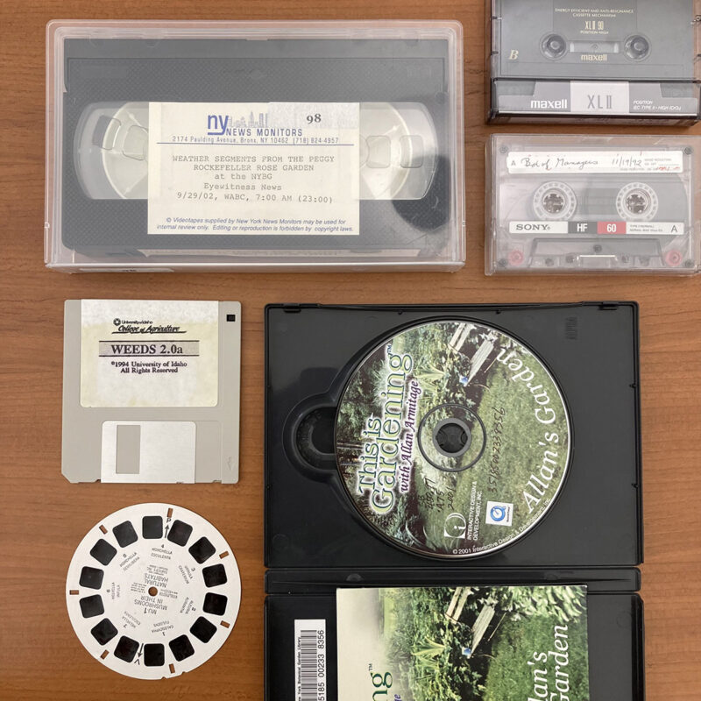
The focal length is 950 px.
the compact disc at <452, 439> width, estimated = 12.0 cm.
